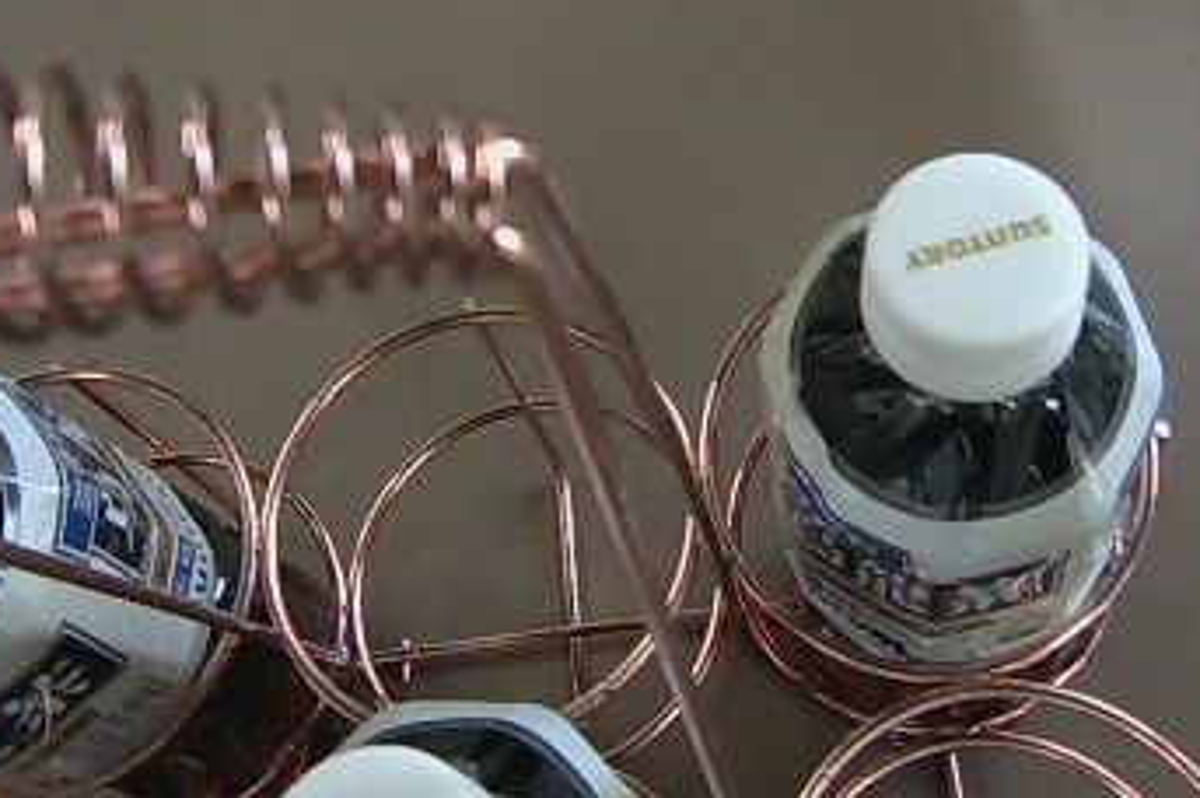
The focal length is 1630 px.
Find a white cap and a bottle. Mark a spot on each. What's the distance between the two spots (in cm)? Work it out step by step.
White cap: pixel (974, 257), depth ≈ 21.9 cm
Bottle: pixel (956, 355), depth ≈ 22.0 cm
Gap across the image ≈ 1.3 cm
Depth gap = 22.0 - 21.9 = 0.1 cm
Distance = √(gap across the image² + depth gap²) = √(1.3² + 0.1²) = 1.3 cm
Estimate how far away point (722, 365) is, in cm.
44.4
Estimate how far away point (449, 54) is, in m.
0.51
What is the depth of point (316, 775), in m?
0.20
